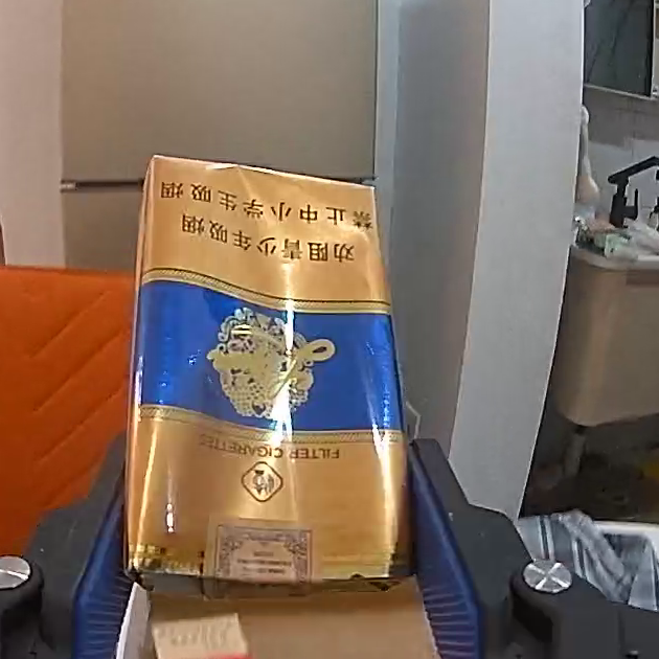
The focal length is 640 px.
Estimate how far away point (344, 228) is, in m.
0.13
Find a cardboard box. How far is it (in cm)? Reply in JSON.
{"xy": [310, 642], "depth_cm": 37.5}
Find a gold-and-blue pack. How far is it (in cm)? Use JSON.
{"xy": [263, 435], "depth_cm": 10.4}
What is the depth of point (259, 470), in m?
0.10
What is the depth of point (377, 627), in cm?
39.0
